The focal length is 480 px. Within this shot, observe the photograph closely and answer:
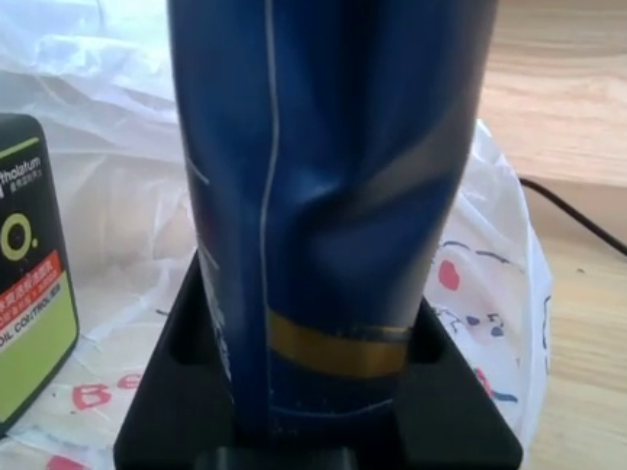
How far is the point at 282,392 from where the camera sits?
0.06m

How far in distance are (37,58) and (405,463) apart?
195 millimetres

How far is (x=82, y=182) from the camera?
0.22 m

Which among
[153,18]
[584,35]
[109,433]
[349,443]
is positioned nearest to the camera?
[349,443]

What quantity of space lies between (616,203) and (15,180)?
0.41 m

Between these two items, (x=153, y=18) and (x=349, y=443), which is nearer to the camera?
(x=349, y=443)

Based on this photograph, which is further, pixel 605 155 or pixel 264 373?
pixel 605 155

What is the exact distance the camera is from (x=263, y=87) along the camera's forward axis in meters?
0.04

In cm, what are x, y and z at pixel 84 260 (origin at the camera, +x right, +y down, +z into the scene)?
(-11.9, 1.3, 23.5)

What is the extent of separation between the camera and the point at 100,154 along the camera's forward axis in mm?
215

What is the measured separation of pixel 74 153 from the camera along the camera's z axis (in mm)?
207

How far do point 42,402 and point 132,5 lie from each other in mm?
169

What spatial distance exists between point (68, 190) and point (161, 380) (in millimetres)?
176

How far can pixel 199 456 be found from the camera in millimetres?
63

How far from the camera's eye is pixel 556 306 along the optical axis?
0.849ft

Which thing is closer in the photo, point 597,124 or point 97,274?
point 97,274

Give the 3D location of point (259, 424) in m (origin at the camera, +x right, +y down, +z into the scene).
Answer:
(-0.008, 0.027, 0.066)

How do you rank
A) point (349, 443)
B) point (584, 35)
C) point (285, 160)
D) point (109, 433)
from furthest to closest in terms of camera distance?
point (584, 35)
point (109, 433)
point (349, 443)
point (285, 160)

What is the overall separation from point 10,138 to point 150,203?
0.324 ft

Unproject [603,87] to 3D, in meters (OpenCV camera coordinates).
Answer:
(0.227, -0.116, 0.407)

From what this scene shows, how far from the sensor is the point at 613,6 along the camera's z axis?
382mm

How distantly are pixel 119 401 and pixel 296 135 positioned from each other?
16.7 centimetres

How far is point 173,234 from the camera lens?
0.25 meters
